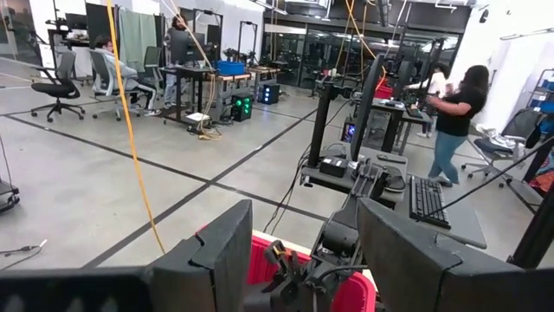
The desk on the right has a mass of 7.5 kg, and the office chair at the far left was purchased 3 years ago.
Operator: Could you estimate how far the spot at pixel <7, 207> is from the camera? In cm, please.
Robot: 222 cm
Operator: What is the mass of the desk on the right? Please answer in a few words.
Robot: 7.5 kg
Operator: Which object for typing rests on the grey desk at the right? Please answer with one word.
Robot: Keyboard
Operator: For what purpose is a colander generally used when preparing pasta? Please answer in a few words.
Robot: Draining the cooking water
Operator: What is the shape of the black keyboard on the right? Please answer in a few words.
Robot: A long rectangle
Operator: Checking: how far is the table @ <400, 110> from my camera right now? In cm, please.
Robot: 331 cm
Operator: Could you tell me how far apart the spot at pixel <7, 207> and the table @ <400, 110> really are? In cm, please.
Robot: 389 cm
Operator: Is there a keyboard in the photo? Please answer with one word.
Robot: Yes
